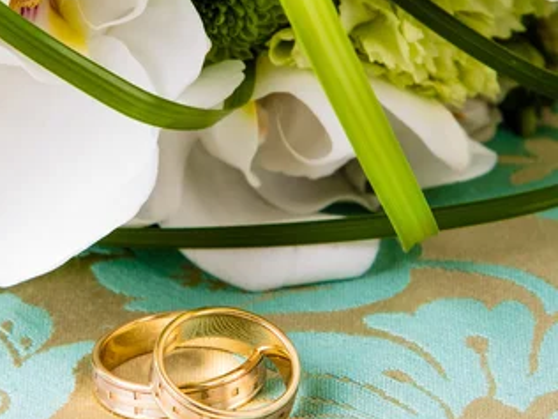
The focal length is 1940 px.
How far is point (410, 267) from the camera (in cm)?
32.4
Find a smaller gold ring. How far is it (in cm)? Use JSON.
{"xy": [143, 393], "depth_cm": 28.4}
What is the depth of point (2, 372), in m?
0.29
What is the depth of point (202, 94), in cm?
30.6
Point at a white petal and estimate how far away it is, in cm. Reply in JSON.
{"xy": [0, 170], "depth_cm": 29.6}
